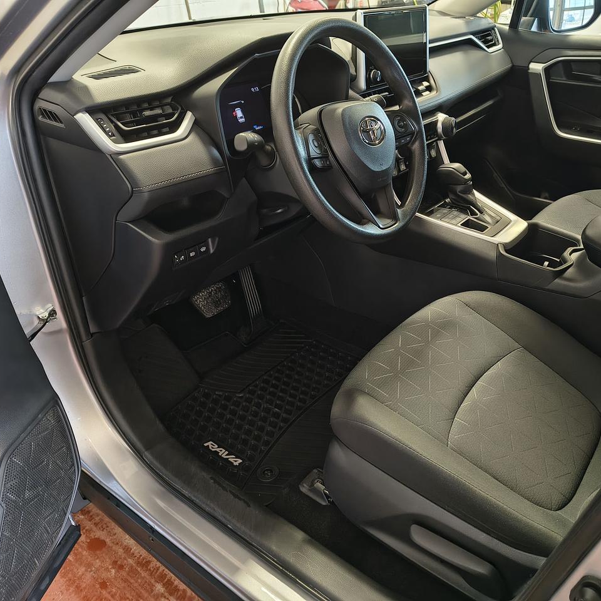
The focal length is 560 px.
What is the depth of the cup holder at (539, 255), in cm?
123.2
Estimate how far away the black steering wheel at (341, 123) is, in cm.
94.8
